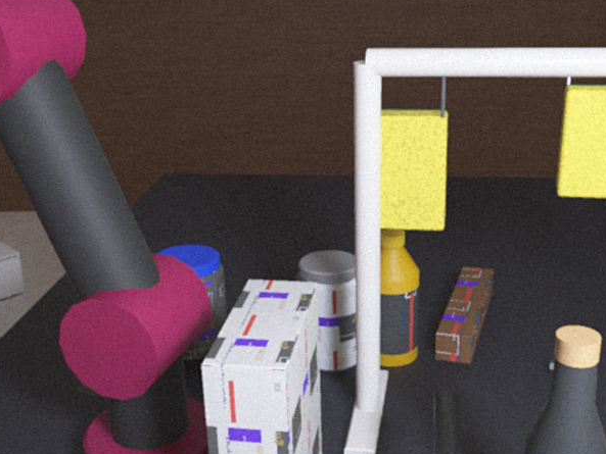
Operator: am i right that the sponge at pixel (413, 168) is further from camera than the bottle at pixel (398, 300)
True or false?
Robot: false
Operator: am i right that the point at (258, 307) is further from camera than the box at pixel (464, 315)
True or false?
Robot: false
Operator: am i right that the jar at pixel (333, 305) is further from camera than the point at (144, 225)
True or false?
Robot: false
Operator: am i right that the point at (27, 8) is further from camera than the point at (361, 322)
True or false?
Robot: false
Operator: If you stretched a string from the box at pixel (464, 315) straight to the sponge at pixel (413, 168), how long would it be?
Robot: 30.9 cm
